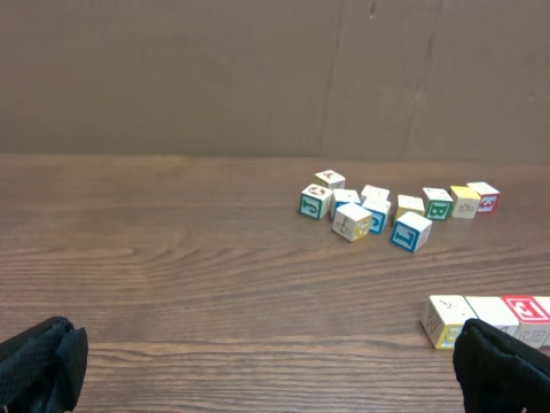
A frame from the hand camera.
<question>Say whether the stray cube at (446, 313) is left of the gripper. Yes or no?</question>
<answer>No.</answer>
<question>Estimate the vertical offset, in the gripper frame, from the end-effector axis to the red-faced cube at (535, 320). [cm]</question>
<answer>Down by 13.4 cm.</answer>
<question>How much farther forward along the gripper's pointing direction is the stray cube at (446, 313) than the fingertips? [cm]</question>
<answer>15.5 cm.</answer>
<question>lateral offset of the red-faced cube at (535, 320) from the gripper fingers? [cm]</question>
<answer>Right by 21.8 cm.</answer>
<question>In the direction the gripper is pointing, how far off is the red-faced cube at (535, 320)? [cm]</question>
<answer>15.0 cm.</answer>
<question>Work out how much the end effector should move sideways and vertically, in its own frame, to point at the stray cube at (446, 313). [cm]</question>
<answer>Right by 14.9 cm, down by 13.1 cm.</answer>
